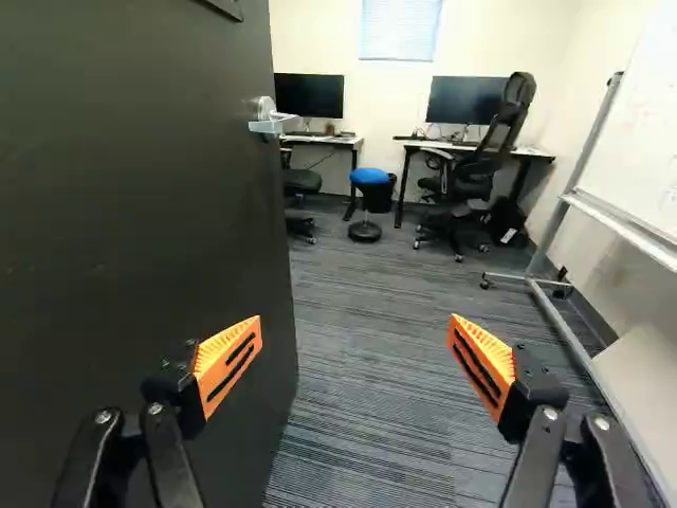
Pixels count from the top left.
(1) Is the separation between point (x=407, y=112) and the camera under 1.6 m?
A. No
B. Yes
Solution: A
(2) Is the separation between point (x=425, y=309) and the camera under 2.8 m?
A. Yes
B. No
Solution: A
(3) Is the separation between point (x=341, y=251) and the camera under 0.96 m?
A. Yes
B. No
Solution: B
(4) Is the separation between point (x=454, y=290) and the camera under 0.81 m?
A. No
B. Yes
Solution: A
